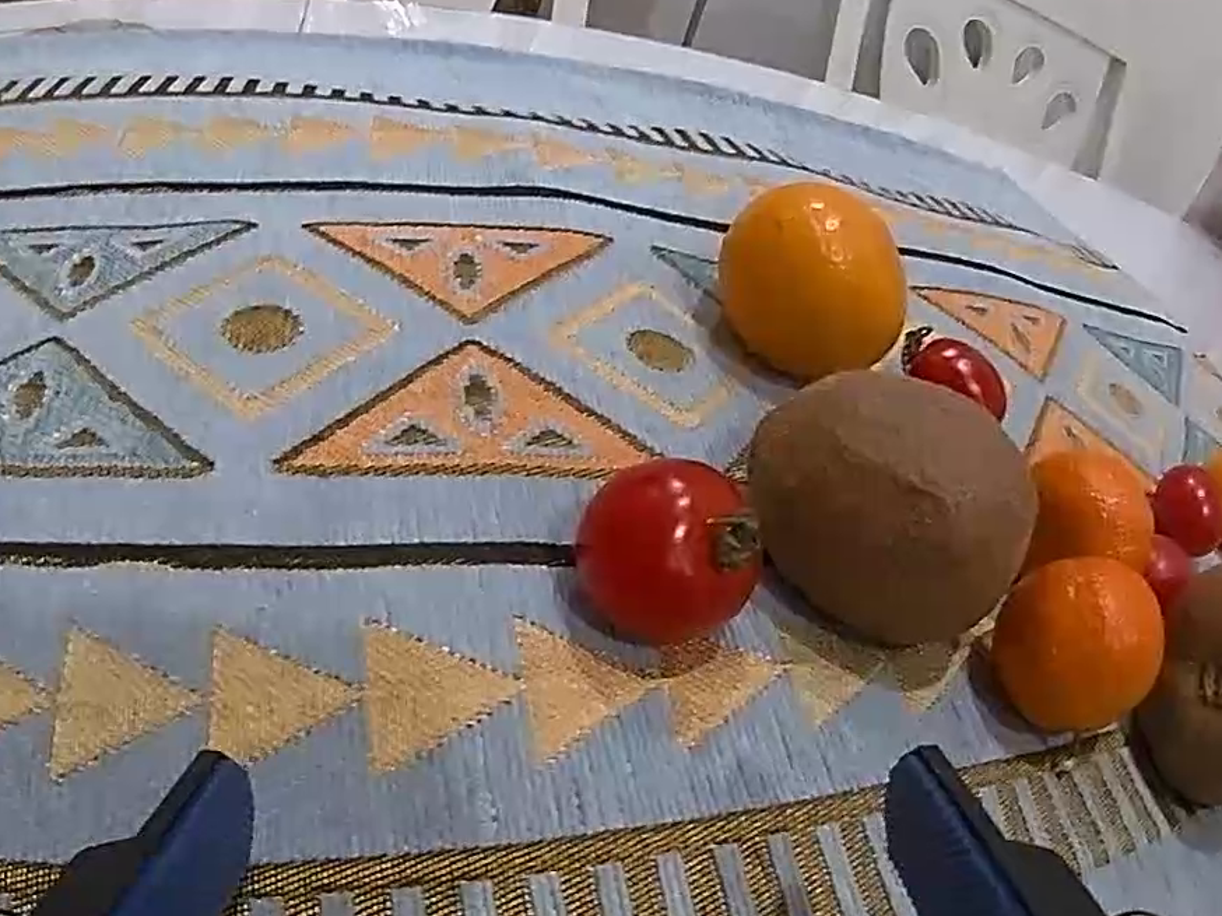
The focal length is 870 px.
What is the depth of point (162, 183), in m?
0.216
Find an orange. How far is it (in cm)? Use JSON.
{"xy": [807, 260], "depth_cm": 20.3}
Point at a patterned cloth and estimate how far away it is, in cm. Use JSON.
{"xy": [38, 417], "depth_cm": 15.7}
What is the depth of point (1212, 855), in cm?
15.8
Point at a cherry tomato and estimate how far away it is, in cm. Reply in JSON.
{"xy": [667, 537], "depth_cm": 14.4}
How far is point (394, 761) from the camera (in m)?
0.133
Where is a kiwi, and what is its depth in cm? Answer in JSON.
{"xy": [892, 499], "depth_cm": 15.4}
